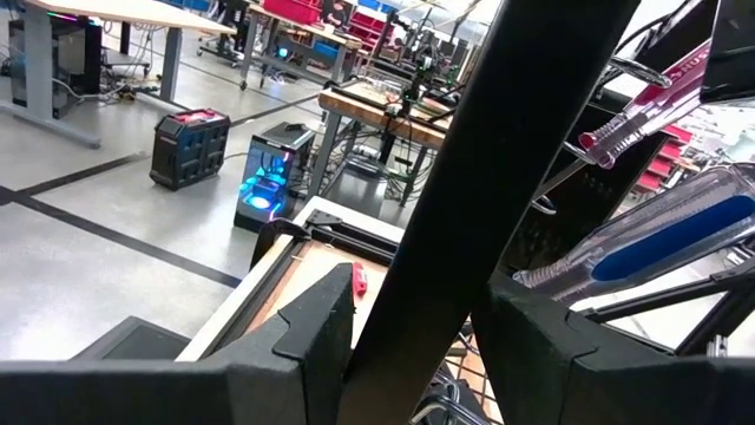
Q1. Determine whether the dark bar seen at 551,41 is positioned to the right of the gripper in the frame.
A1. yes

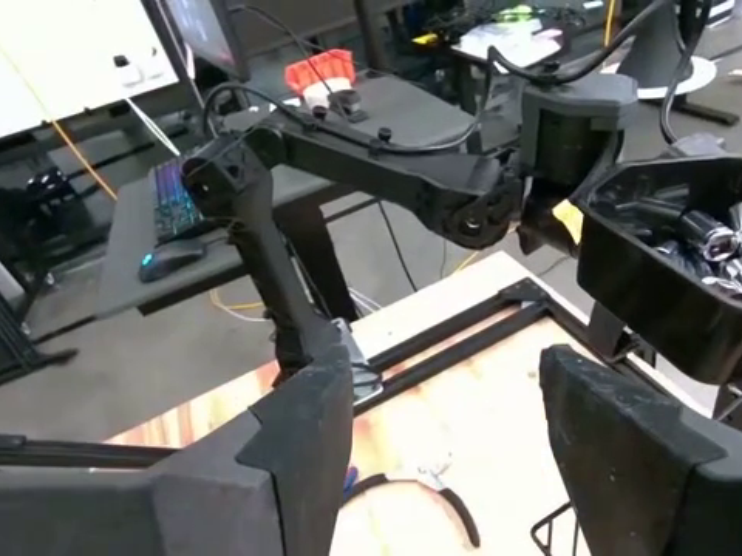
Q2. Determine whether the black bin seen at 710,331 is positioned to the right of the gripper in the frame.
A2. yes

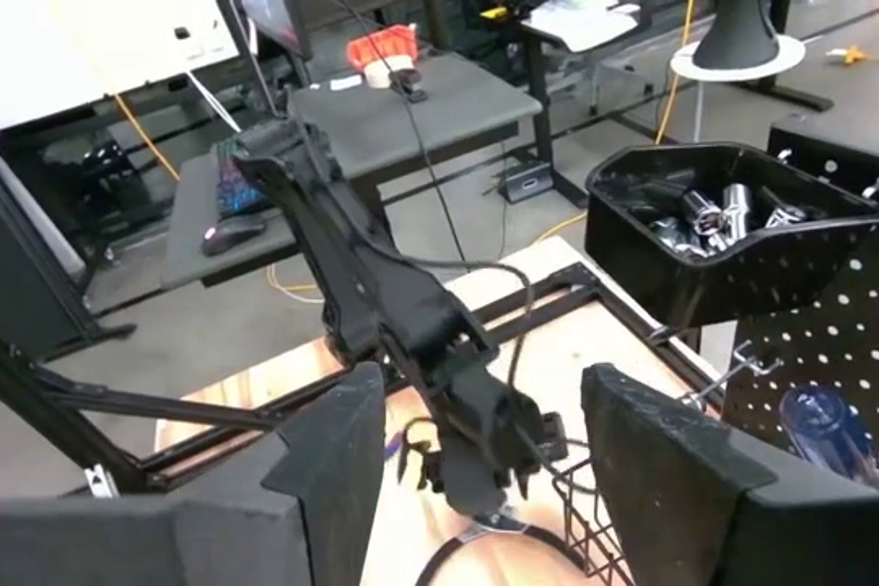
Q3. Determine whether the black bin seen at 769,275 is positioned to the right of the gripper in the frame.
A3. yes

